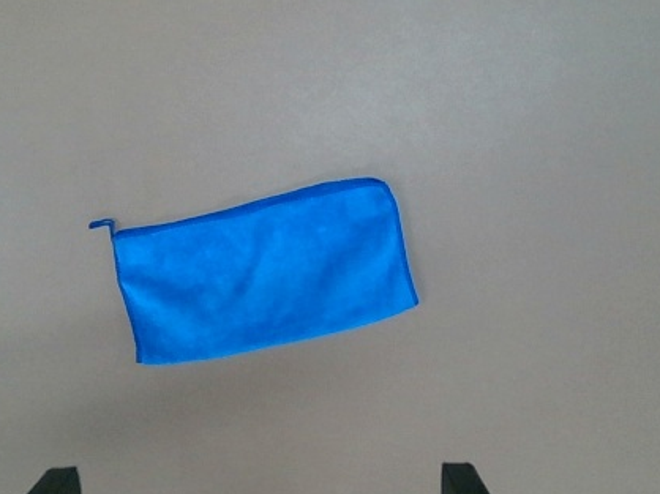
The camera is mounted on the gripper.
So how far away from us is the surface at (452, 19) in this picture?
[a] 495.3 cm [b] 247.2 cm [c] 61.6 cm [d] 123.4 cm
[c]

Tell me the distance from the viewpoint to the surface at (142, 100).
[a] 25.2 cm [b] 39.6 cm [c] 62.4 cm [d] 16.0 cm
[c]

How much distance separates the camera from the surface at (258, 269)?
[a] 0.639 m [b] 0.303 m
[a]

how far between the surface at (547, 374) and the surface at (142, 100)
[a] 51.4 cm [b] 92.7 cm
[a]

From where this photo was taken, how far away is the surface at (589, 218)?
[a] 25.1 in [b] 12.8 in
[a]

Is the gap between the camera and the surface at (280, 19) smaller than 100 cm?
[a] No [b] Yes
[b]

